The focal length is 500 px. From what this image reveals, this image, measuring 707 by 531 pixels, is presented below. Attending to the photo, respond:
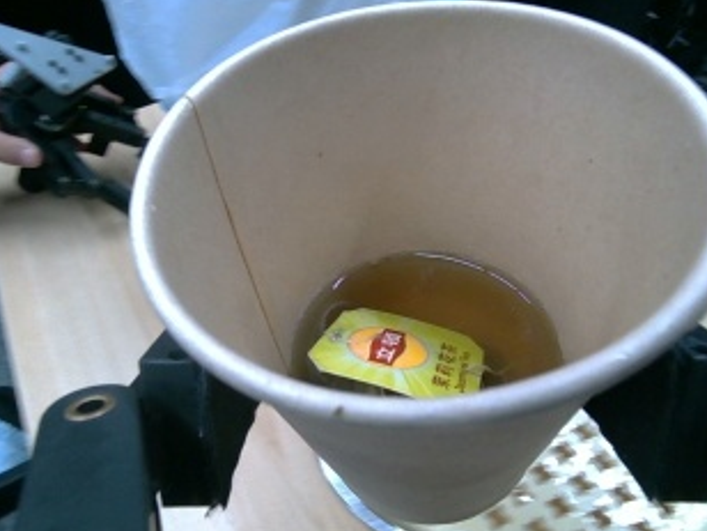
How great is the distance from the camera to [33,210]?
46.5 centimetres

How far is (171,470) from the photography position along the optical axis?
0.073 meters

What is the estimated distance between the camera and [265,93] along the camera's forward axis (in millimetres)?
85

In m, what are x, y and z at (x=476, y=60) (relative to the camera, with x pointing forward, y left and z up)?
(0.088, -0.022, 0.037)

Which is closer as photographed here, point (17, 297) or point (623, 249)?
point (623, 249)

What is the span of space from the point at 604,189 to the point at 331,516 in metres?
0.233

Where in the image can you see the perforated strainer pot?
(575, 493)

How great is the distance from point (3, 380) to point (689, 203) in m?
1.373

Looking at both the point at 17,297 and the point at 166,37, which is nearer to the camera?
the point at 166,37

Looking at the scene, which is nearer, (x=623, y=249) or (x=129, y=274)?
(x=623, y=249)

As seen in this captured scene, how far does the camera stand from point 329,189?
109mm

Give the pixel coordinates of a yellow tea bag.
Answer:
[398,350]

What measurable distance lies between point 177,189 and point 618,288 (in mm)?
72

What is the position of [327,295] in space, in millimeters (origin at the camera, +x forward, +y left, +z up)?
(129, 7, -8)

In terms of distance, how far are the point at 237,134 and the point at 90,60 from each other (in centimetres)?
39.4

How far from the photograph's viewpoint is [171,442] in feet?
0.236

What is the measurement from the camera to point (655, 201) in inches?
2.78

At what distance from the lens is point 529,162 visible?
0.094 meters

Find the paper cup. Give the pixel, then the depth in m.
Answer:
[434, 228], 0.130 m

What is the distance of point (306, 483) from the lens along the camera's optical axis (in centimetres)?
27.2
